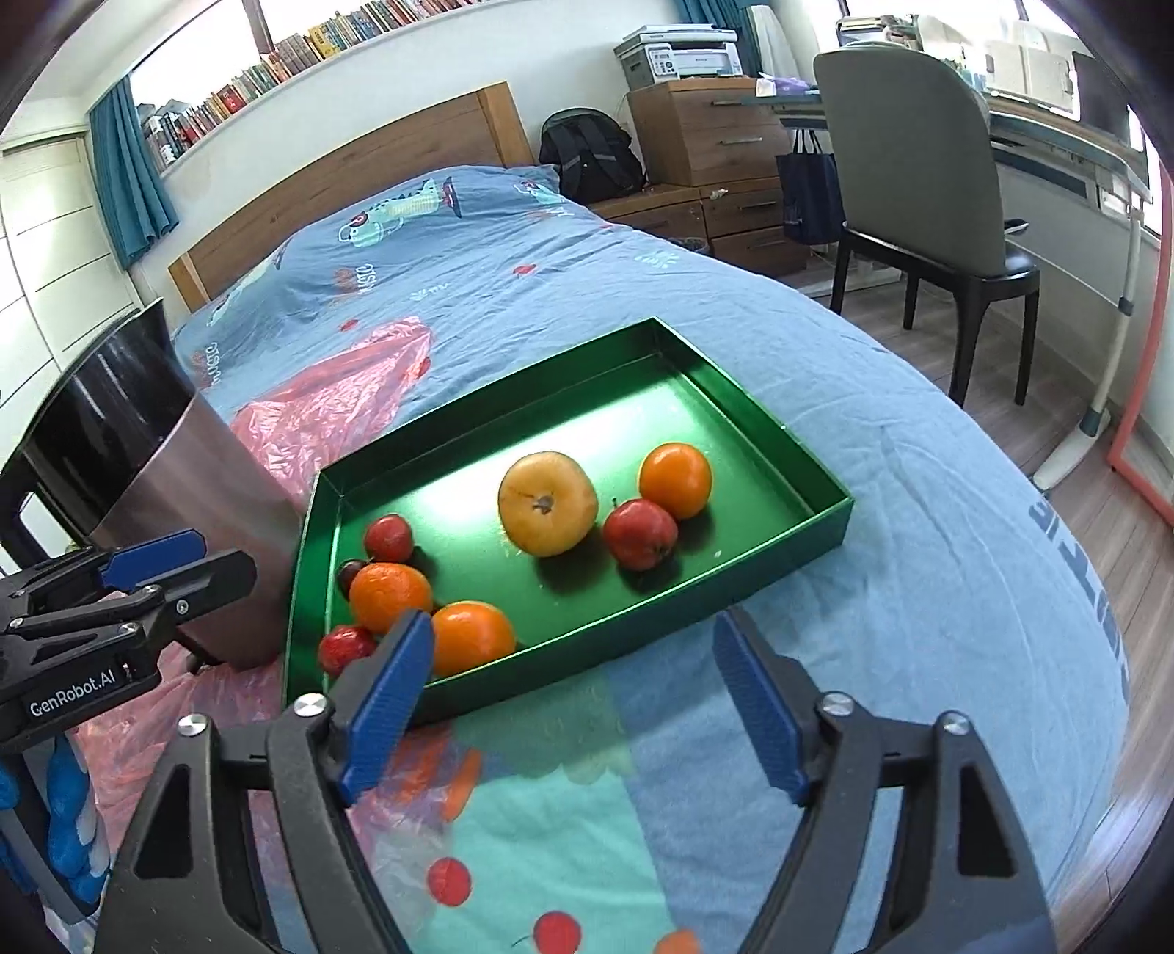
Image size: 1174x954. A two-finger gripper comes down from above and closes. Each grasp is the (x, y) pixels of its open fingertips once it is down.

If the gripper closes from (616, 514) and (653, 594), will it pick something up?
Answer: No

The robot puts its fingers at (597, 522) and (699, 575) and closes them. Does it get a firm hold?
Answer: No

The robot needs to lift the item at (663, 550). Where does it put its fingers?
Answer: [[614, 604], [669, 497]]

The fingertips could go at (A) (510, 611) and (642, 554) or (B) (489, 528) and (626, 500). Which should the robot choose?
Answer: B

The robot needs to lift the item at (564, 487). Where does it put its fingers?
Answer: [[493, 553], [615, 489]]

